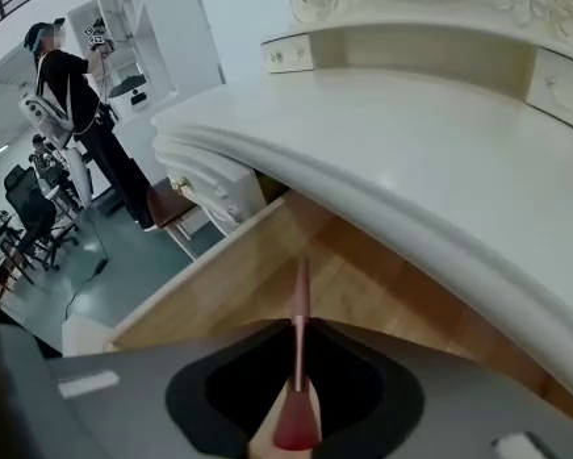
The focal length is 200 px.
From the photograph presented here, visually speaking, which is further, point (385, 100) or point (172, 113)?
point (172, 113)

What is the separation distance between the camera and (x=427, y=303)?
0.164 metres

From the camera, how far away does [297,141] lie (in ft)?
0.419

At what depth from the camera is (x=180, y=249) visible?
4.059ft

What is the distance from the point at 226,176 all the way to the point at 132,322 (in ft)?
0.512

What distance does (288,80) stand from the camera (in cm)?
31.6

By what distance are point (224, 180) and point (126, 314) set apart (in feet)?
4.365

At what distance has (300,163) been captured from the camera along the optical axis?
114mm

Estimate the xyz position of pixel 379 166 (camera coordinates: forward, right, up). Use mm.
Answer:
(93, 47, 33)

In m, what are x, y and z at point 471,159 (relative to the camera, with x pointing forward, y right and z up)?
(0.082, 0.103, 0.040)

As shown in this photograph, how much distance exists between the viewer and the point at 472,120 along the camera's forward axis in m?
0.112

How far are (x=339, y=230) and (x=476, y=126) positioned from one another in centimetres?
18.1

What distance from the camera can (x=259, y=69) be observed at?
0.669 metres

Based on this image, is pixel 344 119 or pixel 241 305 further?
pixel 241 305

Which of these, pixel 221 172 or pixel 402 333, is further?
pixel 221 172

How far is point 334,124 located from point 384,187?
0.273 ft

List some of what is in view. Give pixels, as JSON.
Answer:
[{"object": "person", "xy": [80, 94]}]

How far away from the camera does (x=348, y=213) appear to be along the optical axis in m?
0.098
